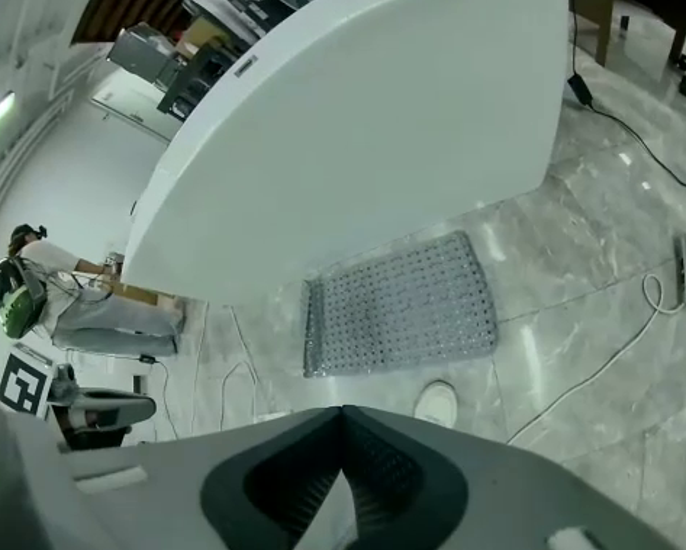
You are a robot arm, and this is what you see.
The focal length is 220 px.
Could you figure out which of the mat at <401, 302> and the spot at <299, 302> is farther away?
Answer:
the spot at <299, 302>
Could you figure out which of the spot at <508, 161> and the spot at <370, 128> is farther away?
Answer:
the spot at <508, 161>
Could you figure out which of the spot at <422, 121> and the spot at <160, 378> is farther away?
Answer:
the spot at <160, 378>
